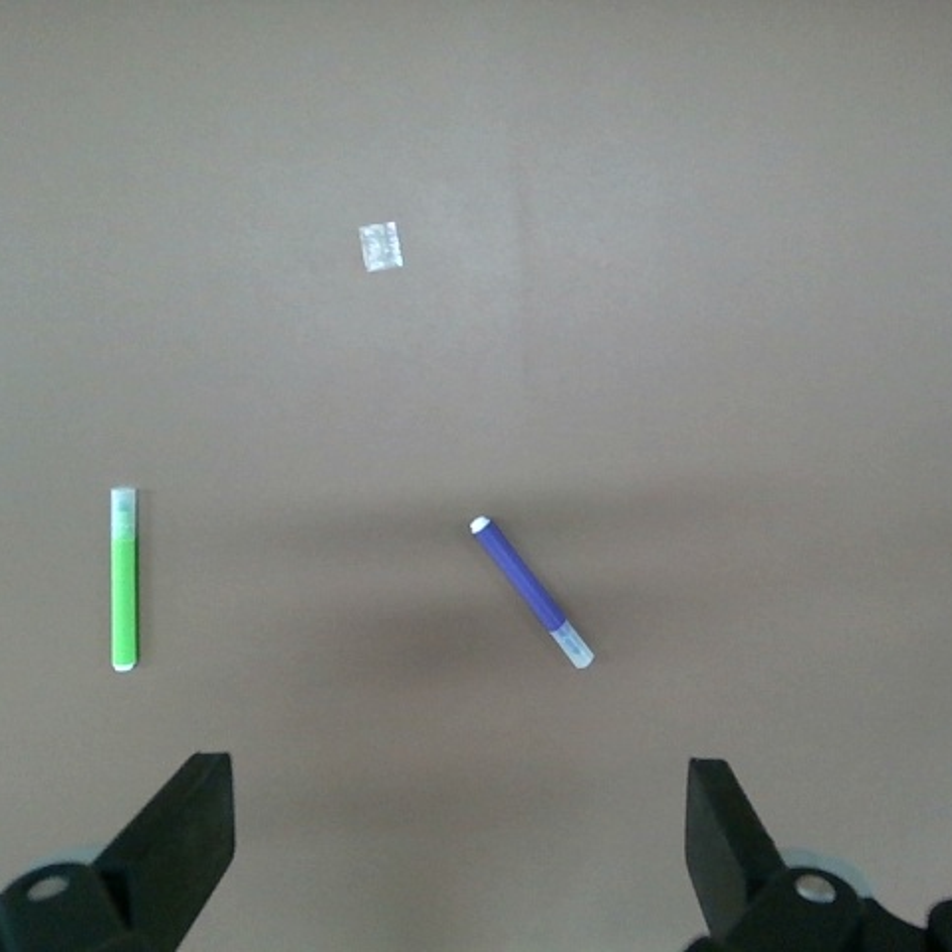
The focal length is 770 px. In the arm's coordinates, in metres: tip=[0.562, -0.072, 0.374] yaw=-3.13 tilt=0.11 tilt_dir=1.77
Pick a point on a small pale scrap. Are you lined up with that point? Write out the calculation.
Small pale scrap: at (379, 238)
Where the gripper would land: (485, 468)
Offset right in the picture ≈ -0.067 m
Offset up in the picture ≈ 0.157 m
Picture right, in the arm's axes = (cos(yaw), sin(yaw)) = (cos(-3.13), sin(-3.13)) = (-1.000, -0.012)
Picture up, in the arm's axes = (-sin(yaw), cos(yaw)) = (0.012, -1.000)
Move = offset right · picture right + offset up · picture up = -0.067 · (-1.000, -0.012) + 0.157 · (0.012, -1.000) = (0.069, -0.156) m
Goal = tip + move = (0.562, -0.072) + (0.069, -0.156) = (0.631, -0.228) m
Length of the move = √(0.069² + (-0.156)²) = 0.171 m
Lined up (within 0.02 m)? 0.171 ≥ 0.02, so no
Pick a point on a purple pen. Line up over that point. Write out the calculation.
Purple pen: at (486, 530)
Where the gripper would land: (485, 468)
Offset right in the picture ≈ 0.000 m
Offset up in the picture ≈ -0.042 m
Picture right, in the arm's axes = (cos(yaw), sin(yaw)) = (cos(-3.13), sin(-3.13)) = (-1.000, -0.012)
Picture up, in the arm's axes = (-sin(yaw), cos(yaw)) = (0.012, -1.000)
Move = offset right · picture right + offset up · picture up = 0.000 · (-1.000, -0.012) + (-0.042) · (0.012, -1.000) = (-0.001, 0.042) m
Goal = tip + move = (0.562, -0.072) + (-0.001, 0.042) = (0.561, -0.030) m
Length of the move = √((-0.001)² + 0.042²) = 0.042 m
Lined up before the move (within 0.02 m)? 0.042 ≥ 0.02, so no
